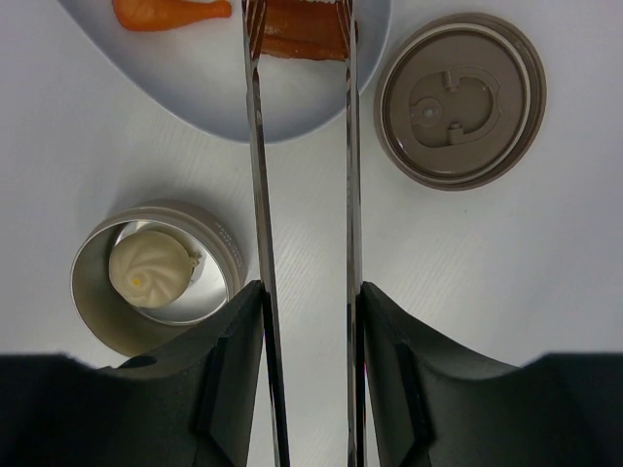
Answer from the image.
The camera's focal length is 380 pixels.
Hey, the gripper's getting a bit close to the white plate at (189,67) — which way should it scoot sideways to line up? left
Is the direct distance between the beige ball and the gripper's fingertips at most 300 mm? yes
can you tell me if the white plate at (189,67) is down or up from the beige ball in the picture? up
